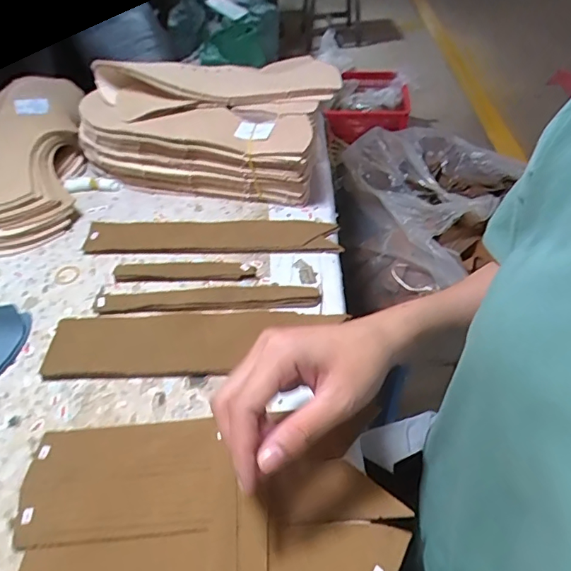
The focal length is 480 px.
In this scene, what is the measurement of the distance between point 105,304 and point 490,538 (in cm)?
33.4

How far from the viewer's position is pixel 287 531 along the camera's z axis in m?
0.291

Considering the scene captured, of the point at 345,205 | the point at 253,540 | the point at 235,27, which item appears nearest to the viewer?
the point at 253,540

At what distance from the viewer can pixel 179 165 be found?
0.498 metres

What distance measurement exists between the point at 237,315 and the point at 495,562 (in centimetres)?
24.7

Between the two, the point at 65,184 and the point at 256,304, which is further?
the point at 65,184

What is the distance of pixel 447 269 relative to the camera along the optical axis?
2.058 ft

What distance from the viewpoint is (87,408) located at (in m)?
0.355

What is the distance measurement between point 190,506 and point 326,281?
217 mm

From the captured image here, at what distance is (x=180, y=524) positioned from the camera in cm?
29.5

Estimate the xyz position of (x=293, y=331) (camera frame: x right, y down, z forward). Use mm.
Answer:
(5, 28, 286)

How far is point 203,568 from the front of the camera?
0.903 feet

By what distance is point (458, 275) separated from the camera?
62.8 cm

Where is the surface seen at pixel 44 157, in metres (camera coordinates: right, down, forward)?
(-0.256, -0.135, 0.508)

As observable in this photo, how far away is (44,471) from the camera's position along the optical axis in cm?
32.2

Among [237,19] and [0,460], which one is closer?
[0,460]

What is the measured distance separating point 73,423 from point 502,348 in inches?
11.52

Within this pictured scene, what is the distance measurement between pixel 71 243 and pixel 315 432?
13.27 inches

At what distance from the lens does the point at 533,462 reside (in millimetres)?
198

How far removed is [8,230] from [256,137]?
259mm

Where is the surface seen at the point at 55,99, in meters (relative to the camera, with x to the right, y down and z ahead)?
(-0.317, -0.257, 0.660)

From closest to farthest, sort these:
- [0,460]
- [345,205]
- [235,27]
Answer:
1. [0,460]
2. [345,205]
3. [235,27]

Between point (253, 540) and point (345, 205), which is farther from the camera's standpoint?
point (345, 205)
